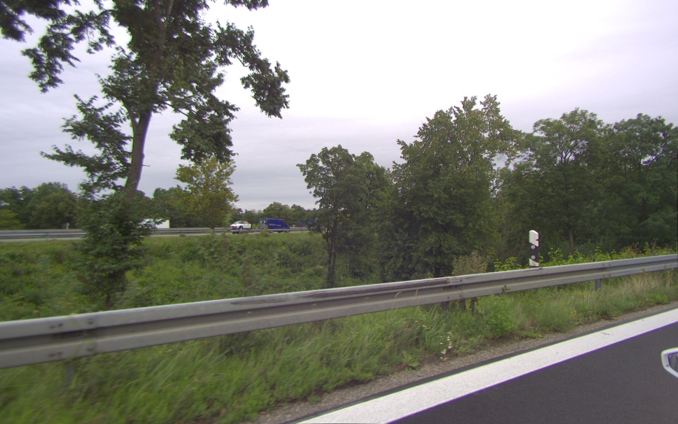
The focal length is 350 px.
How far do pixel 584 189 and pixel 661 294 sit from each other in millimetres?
29196

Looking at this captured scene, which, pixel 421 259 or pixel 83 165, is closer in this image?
pixel 83 165

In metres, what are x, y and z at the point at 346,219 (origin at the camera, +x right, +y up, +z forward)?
(0.46, -0.48, 35.68)

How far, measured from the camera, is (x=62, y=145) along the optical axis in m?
7.97

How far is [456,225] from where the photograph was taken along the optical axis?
67.3 feet

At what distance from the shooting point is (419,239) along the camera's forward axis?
67.1 feet

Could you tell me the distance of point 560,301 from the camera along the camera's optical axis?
16.4ft

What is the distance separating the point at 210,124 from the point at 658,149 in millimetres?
38080

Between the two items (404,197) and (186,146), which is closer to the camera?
(186,146)

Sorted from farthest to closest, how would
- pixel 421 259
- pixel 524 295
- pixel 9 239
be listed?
pixel 9 239 > pixel 421 259 > pixel 524 295

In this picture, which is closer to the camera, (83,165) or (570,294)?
(570,294)

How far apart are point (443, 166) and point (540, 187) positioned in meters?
21.0

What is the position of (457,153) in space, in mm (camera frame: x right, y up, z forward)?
(8169, 4103, 24437)

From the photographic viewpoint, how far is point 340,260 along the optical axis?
46746 mm

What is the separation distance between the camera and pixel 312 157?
35471mm

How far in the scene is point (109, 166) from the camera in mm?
8762

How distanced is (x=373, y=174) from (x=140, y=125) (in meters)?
36.1

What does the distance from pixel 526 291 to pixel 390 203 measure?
15.6 m

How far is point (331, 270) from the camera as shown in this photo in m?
35.9

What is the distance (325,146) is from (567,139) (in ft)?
70.4

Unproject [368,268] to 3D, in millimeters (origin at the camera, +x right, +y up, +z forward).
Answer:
(3822, -7222, 48753)

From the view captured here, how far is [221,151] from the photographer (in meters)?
9.48

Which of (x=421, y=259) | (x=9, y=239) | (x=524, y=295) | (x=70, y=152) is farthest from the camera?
(x=9, y=239)
